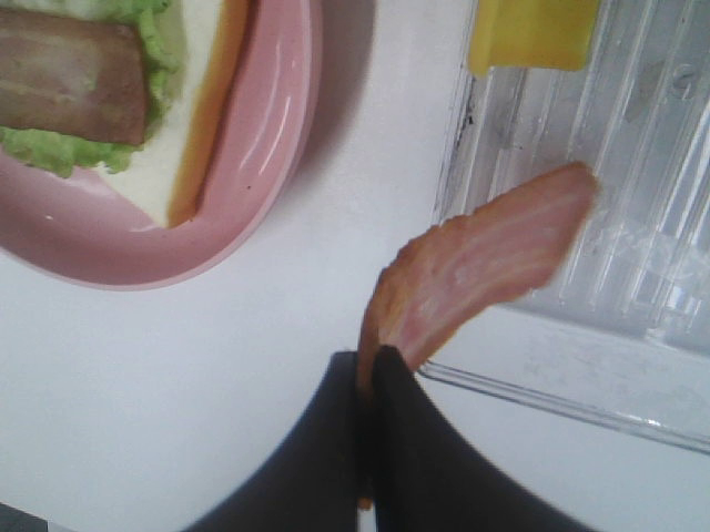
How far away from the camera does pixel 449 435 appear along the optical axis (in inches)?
3.27

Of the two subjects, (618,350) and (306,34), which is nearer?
(306,34)

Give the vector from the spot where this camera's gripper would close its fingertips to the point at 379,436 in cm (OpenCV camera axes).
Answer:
(0.4, 0.1, -2.5)

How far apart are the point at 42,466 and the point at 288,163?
0.281 meters

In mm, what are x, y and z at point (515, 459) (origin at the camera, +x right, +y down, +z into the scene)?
(71, 95, 248)

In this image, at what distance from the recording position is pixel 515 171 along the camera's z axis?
0.202 metres

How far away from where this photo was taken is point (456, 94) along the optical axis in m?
0.198

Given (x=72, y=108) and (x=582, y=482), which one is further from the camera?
(x=582, y=482)

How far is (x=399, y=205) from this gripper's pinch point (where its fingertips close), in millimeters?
111

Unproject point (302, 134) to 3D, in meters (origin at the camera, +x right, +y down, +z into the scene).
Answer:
(-0.018, -0.038, 0.187)

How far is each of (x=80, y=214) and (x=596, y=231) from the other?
21.8cm

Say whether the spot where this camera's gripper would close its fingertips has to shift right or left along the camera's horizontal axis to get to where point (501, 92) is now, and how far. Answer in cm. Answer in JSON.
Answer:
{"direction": "right", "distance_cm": 5.0}

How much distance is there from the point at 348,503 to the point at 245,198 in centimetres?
17.1

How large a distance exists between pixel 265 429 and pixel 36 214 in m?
0.149

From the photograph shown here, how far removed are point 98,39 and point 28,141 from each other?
6.1cm

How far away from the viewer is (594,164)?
0.194 metres

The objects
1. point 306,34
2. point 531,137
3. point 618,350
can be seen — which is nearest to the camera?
point 306,34

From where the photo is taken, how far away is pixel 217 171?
228 millimetres

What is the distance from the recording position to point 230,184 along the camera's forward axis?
229 millimetres

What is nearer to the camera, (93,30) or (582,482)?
(93,30)

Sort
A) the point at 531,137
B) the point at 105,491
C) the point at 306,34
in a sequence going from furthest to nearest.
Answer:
the point at 105,491, the point at 531,137, the point at 306,34

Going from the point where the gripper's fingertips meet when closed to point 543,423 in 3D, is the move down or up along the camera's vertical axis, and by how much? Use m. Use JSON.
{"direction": "down", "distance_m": 0.045}

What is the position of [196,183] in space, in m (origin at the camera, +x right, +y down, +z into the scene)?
(-0.063, -0.025, 0.222)

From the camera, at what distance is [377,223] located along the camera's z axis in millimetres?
225

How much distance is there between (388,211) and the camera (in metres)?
0.222

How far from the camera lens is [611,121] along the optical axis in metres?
0.188

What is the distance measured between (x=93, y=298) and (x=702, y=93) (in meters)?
0.274
